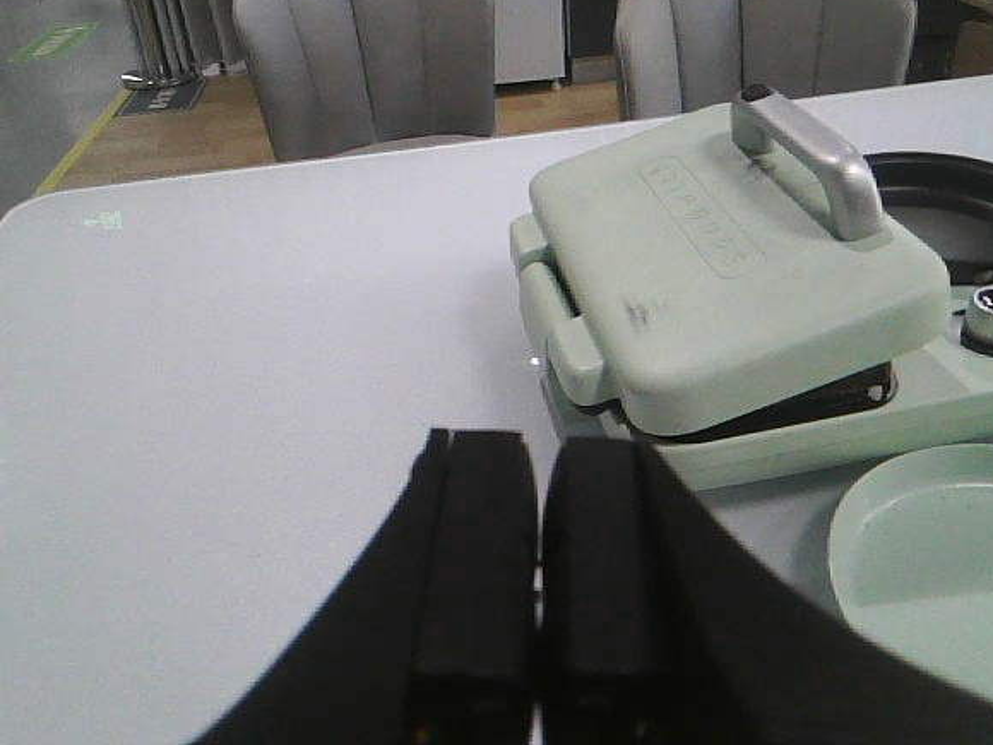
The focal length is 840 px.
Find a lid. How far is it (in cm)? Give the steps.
Pixel: (709, 281)
Endpoints: (531, 337), (877, 201)
Size in pixels = √((877 - 531)² + (337 - 201)²) = 372 px
Actual size ≈ 19.6 cm
Depth = focal length · actual size / size in pixels = 840 · 19.6 / 372 = 44.3 cm
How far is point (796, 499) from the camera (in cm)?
43.7
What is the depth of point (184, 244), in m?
0.732
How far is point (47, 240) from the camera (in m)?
0.753
